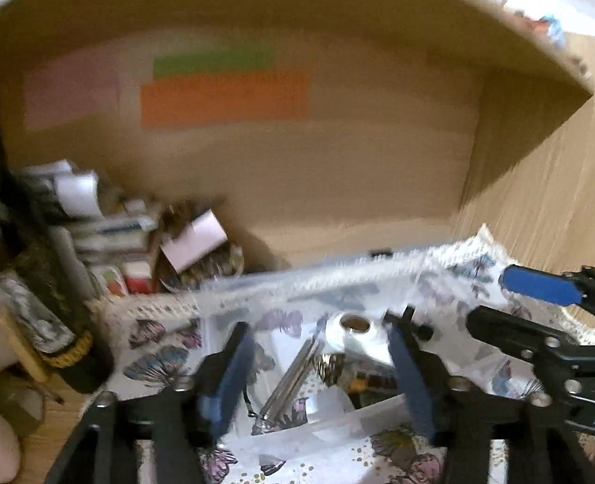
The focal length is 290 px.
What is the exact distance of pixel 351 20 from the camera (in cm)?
23.5

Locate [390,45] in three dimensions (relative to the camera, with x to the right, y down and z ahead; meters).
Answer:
(0.120, -0.274, 0.312)

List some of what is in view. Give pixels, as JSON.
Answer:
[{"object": "clear bin", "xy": [322, 275]}]

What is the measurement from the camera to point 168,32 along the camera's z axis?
23.7cm

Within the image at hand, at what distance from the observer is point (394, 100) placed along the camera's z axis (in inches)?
14.16

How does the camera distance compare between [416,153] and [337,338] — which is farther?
[416,153]

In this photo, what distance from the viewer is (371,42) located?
30.5 cm

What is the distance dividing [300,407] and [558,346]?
20.8cm

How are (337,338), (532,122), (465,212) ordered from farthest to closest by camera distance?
(465,212) → (532,122) → (337,338)

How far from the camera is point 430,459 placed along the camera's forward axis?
0.555 feet

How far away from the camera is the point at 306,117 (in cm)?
34.5

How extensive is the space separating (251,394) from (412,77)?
1.471ft

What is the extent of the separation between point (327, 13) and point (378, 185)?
27.1 cm

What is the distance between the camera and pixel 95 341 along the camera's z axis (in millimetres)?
222

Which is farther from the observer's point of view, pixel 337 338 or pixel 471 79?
pixel 471 79

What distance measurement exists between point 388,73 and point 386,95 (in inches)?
1.32

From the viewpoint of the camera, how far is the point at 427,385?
0.235 ft

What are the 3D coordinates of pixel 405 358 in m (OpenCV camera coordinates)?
(0.039, 0.043, 0.093)
